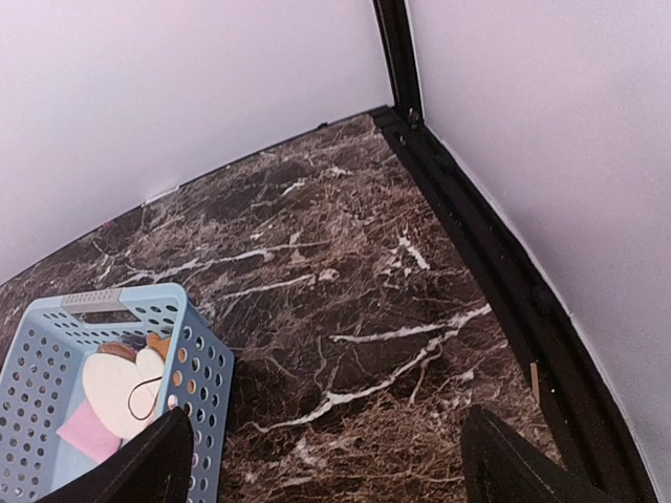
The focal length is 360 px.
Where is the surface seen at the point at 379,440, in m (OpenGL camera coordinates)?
(0.033, -0.118, -0.202)

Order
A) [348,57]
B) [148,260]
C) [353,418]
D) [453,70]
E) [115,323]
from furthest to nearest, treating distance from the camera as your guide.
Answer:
1. [348,57]
2. [148,260]
3. [453,70]
4. [115,323]
5. [353,418]

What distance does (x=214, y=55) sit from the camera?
36.2 centimetres

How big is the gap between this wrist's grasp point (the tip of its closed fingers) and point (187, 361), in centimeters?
13.4

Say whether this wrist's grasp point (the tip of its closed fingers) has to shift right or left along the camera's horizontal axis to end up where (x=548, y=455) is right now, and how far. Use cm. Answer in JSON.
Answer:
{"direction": "right", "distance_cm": 13.3}

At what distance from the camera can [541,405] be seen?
0.186 m

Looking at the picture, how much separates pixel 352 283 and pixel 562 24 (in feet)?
0.770

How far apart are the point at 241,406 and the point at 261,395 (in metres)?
0.017

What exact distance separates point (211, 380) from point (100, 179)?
14.81 inches

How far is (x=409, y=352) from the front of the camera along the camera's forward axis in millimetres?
233

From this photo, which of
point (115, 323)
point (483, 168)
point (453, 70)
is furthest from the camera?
point (483, 168)

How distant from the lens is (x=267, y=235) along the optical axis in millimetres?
340

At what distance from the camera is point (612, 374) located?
20.1 centimetres

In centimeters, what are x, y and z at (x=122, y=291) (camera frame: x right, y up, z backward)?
(-14.4, -2.8, -22.5)

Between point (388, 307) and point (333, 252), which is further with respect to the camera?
point (333, 252)

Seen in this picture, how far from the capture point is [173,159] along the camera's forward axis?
0.450 metres

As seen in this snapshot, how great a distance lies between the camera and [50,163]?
1.284 feet

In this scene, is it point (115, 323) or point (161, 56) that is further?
point (161, 56)

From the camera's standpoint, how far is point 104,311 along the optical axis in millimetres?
248

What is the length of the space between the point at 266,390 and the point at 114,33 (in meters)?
0.405

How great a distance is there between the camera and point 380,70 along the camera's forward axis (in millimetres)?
423

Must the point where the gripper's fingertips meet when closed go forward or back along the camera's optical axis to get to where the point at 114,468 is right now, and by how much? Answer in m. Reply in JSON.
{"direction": "back", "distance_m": 0.034}

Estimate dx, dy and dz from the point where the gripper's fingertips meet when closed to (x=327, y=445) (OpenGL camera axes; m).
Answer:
(0.001, -0.072, -0.114)

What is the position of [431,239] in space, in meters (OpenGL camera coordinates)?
(0.086, 0.010, -0.284)

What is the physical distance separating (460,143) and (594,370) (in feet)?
0.899

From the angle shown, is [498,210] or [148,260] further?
[148,260]

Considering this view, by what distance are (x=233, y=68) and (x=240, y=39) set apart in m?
0.038
